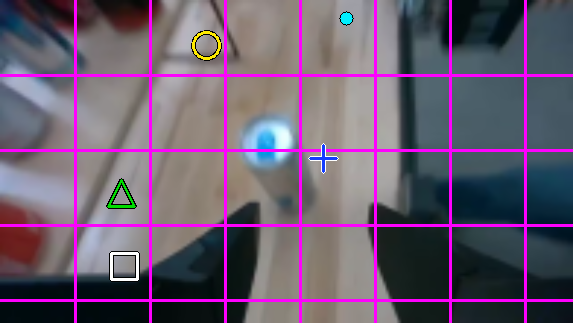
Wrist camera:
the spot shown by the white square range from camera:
364 millimeters.
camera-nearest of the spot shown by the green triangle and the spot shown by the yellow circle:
The spot shown by the green triangle.
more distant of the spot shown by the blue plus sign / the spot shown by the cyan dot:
The spot shown by the cyan dot.
